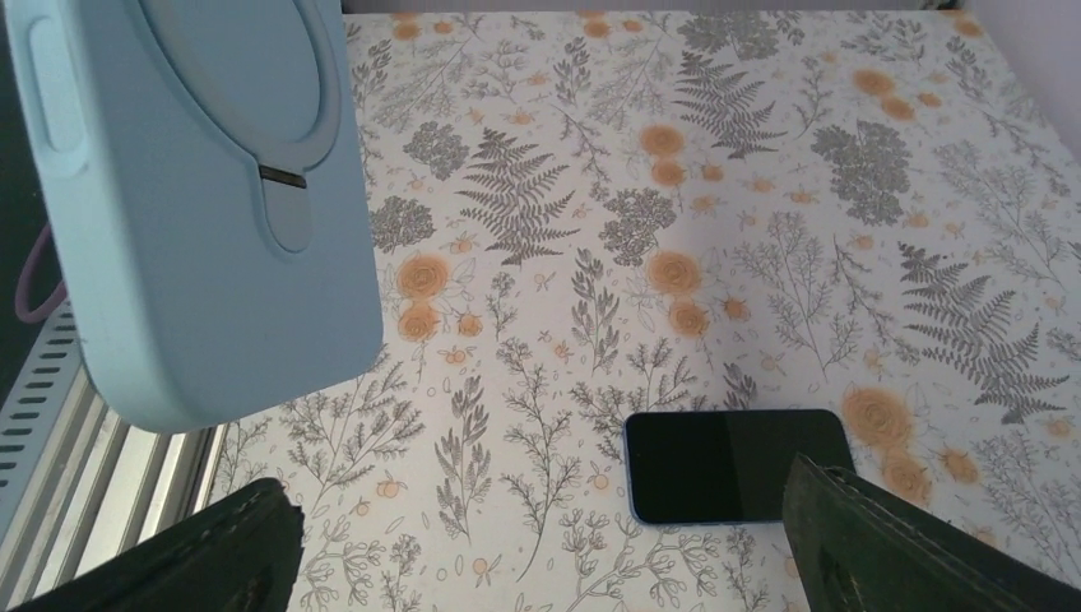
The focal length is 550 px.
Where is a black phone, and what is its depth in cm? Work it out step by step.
Position in the image: (708, 458)
Endpoints: (627, 469), (851, 464)
Size in the image = sqrt((851 - 627)^2 + (469 - 464)^2) = 224 px
Physical size: about 14.5 cm
Distance = focal length * physical size / size in the image = 550 * 14.5 / 224 = 35.6 cm
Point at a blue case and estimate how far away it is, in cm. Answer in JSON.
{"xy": [185, 92], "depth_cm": 9.0}
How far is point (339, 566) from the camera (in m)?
0.325
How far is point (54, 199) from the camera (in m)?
0.077
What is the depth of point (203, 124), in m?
0.093
